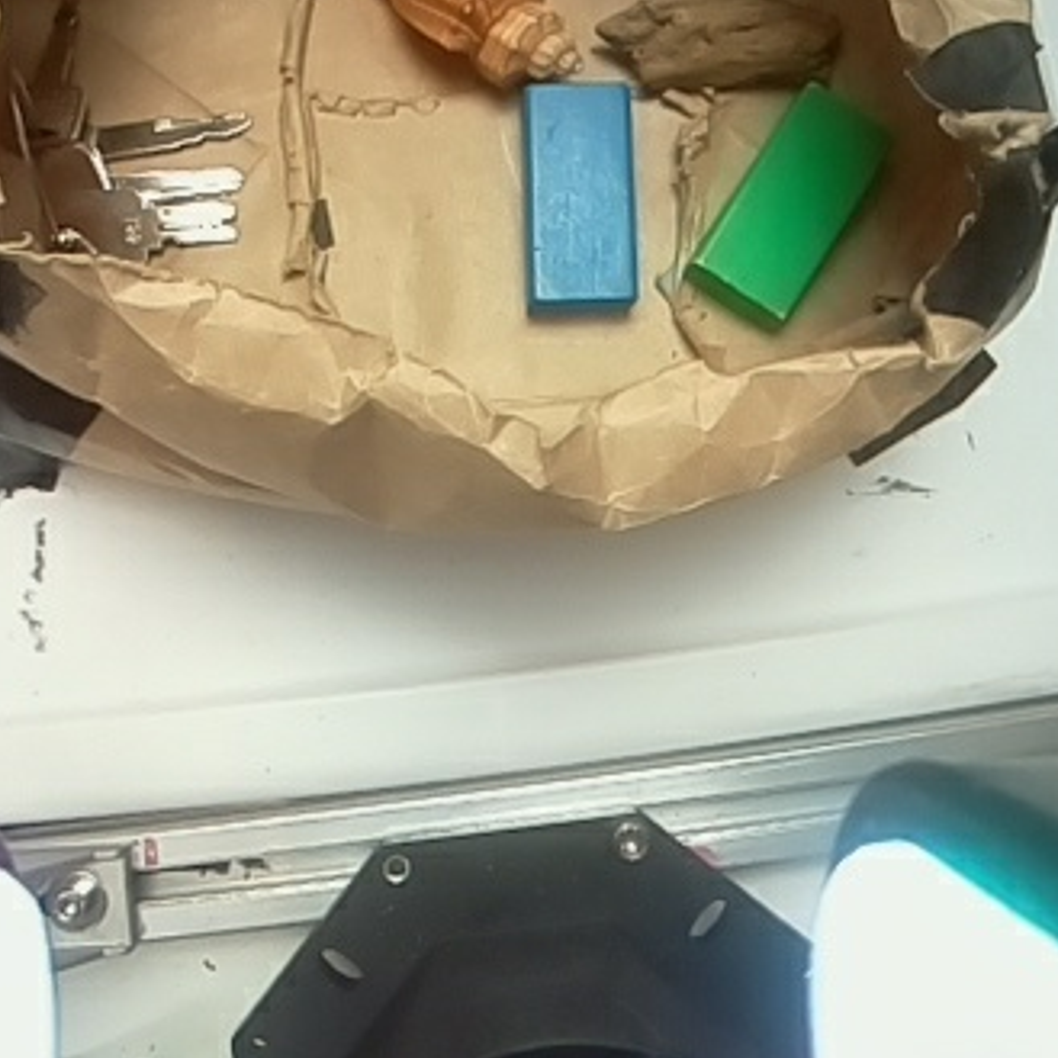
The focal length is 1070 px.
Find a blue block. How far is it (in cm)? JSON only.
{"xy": [577, 194], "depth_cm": 28.9}
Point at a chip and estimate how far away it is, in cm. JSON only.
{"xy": [721, 33], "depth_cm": 29.1}
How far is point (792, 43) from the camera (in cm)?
28.8
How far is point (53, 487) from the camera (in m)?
0.295
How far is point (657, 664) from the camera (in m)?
0.286
